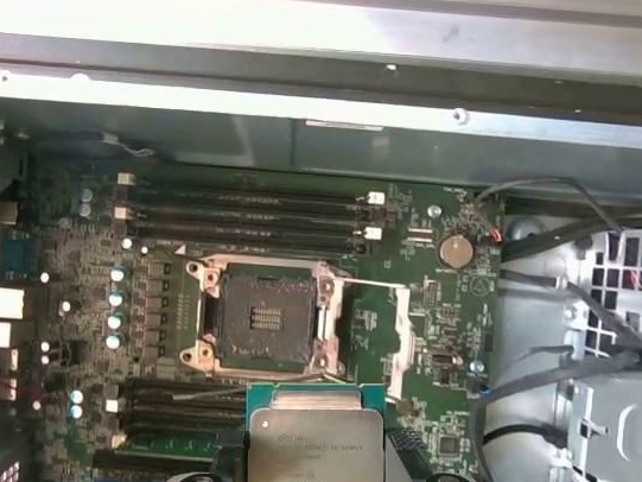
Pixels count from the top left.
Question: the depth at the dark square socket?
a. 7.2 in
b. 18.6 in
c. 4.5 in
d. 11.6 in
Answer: d. 11.6 in

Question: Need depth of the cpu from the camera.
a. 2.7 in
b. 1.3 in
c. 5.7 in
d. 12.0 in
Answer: c. 5.7 in

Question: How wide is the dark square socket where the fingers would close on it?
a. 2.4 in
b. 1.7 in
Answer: a. 2.4 in

